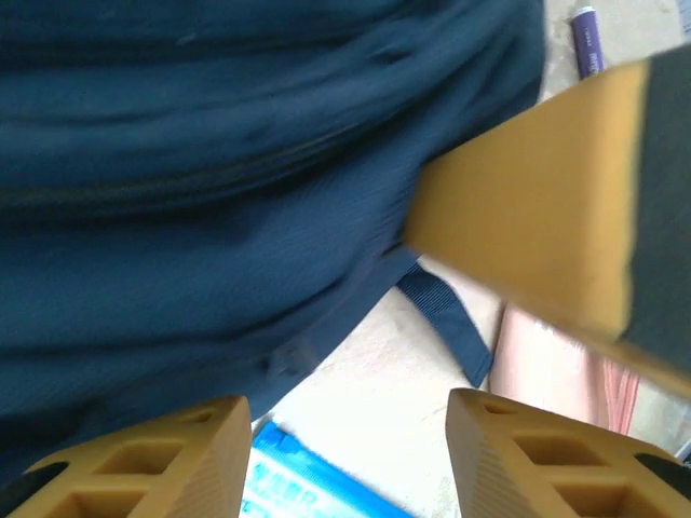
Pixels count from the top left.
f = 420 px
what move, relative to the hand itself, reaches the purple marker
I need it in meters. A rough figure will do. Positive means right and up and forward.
(+0.19, +0.09, +0.31)

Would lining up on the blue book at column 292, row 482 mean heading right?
No.

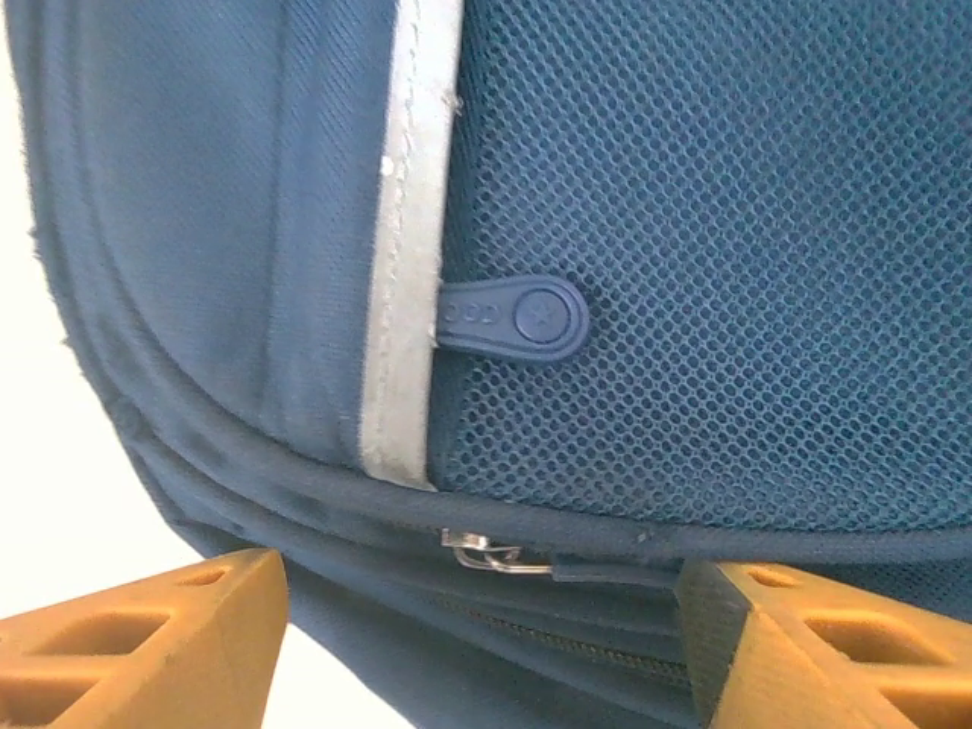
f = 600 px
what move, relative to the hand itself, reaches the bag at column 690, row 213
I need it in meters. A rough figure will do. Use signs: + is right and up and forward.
(+0.03, +0.05, +0.01)

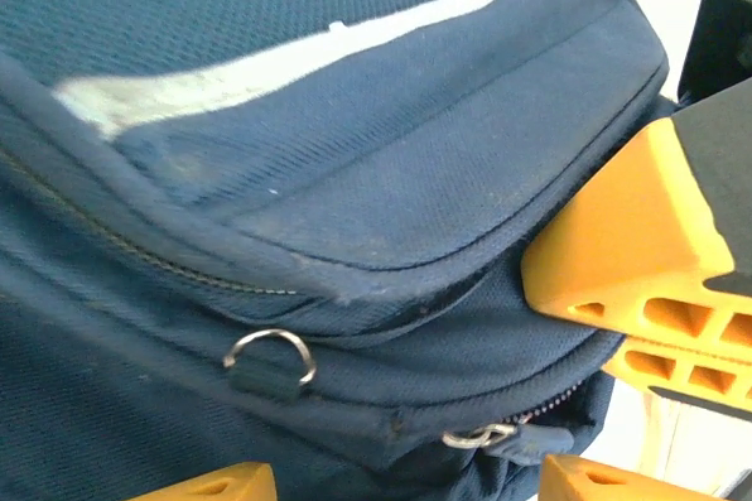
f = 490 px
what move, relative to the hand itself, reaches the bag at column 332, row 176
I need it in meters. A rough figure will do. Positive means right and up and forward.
(-0.01, +0.05, +0.02)

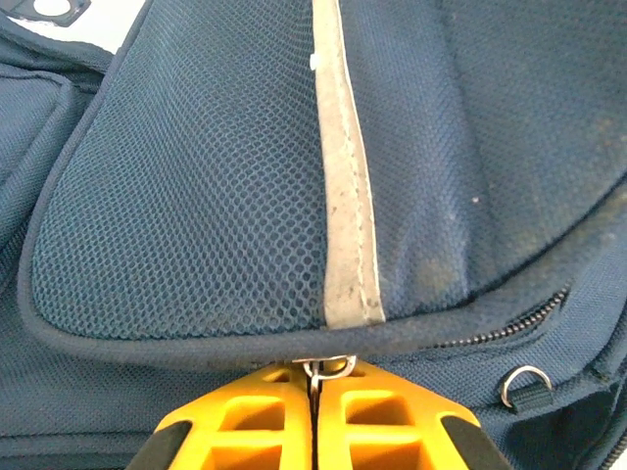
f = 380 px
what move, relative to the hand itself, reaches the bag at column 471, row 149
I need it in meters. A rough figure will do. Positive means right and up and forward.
(+0.03, +0.06, +0.00)

